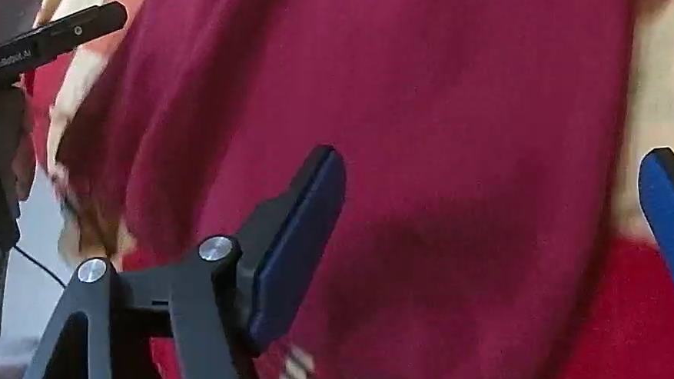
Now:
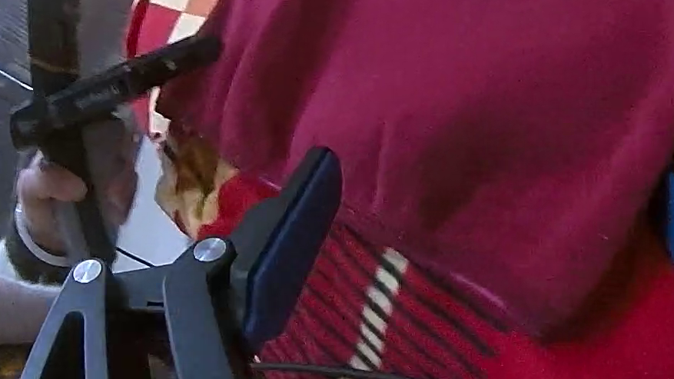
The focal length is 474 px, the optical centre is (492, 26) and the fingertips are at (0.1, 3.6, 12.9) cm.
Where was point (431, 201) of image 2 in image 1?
[333, 315]
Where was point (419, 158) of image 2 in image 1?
[327, 269]
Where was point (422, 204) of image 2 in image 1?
[325, 317]
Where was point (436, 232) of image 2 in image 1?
[343, 345]
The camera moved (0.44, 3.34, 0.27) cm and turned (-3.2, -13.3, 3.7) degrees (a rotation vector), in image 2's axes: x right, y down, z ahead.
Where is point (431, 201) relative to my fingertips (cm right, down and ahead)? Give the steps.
Match in image 1: (333, 315)
Lens distortion: too large to triangulate
Estimated depth ≈ 13.4 cm
Right of the camera ≈ -1.8 cm
Down from the camera ≈ 5.3 cm
Offset = (right, down, depth) - fingertips = (-1.8, 5.3, 13.4) - (0.1, 3.6, 12.9) = (-1.9, 1.7, 0.5) cm
Between the fingers? maybe
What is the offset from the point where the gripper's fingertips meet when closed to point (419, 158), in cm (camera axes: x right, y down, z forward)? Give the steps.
Match in image 1: (327, 269)
Lens distortion: too large to triangulate
Estimated depth ≈ 14.0 cm
Right of the camera ≈ -2.2 cm
Down from the camera ≈ 4.1 cm
Offset = (right, down, depth) - fingertips = (-2.2, 4.1, 14.0) - (0.1, 3.6, 12.9) = (-2.3, 0.5, 1.1) cm
Between the fingers? maybe
